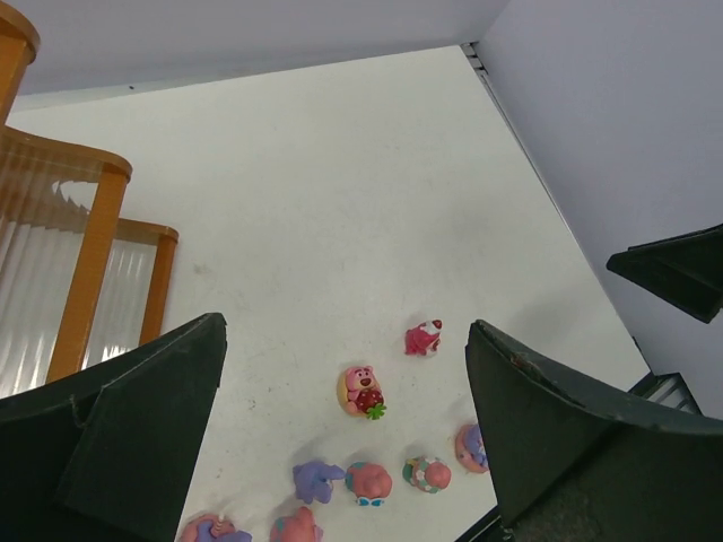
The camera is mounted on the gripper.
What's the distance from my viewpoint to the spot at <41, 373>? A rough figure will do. Depth: 45 centimetres.
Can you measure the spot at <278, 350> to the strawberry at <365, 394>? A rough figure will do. It's about 12 centimetres.
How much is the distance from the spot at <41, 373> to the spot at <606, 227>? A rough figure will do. Somewhere around 89 centimetres.
